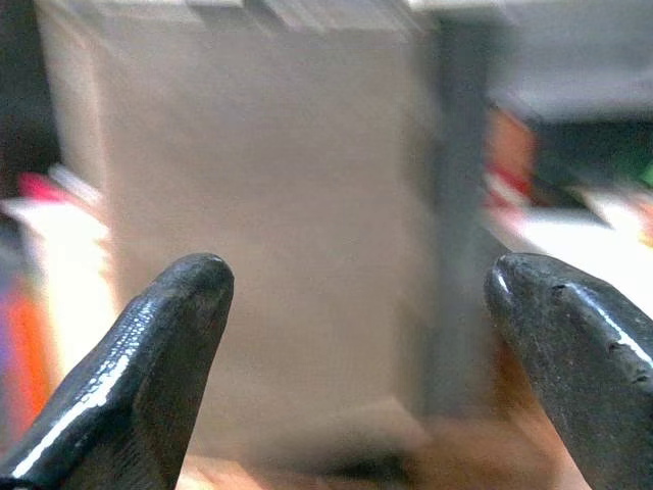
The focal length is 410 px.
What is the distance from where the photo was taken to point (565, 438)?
76 mm

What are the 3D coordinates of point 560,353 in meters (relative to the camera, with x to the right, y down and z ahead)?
(0.043, 0.021, 0.075)

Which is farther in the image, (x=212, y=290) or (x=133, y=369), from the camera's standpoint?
(x=212, y=290)

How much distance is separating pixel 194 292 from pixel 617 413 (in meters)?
0.074

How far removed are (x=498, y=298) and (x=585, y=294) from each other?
0.086 feet

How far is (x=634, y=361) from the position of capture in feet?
0.200

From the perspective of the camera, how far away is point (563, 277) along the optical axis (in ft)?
0.261

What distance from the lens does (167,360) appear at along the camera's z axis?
65mm

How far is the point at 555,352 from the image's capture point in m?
0.077

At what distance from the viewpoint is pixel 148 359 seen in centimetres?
6.2

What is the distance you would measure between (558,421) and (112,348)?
79mm

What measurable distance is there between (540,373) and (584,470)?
1.7 cm

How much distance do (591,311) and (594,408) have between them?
0.052 ft

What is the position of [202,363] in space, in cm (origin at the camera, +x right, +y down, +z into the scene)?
(-2.4, 2.4, 8.0)

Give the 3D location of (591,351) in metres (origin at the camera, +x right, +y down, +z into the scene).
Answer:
(0.043, 0.018, 0.067)

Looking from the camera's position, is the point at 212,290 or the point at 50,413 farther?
the point at 212,290

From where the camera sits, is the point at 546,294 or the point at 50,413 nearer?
the point at 50,413

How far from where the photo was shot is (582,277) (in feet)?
0.257

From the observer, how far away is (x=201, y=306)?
80mm

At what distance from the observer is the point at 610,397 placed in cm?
6.4
